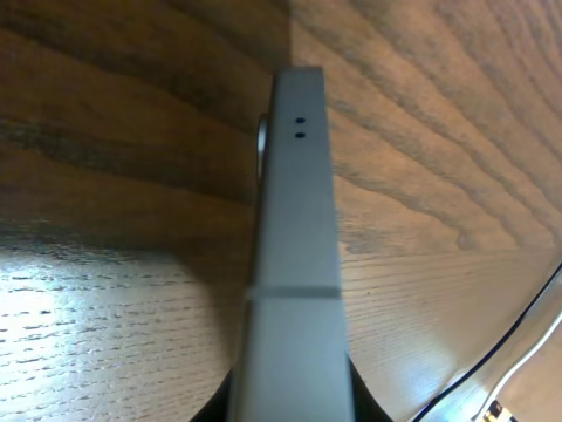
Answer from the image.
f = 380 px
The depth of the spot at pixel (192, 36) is 62 mm.
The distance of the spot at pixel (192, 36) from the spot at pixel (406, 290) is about 151 mm.
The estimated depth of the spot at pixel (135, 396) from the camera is 106 mm.
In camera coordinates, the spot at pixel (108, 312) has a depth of 84 mm.
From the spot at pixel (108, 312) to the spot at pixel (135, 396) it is 37 mm.
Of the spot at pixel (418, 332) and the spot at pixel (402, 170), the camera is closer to the spot at pixel (402, 170).
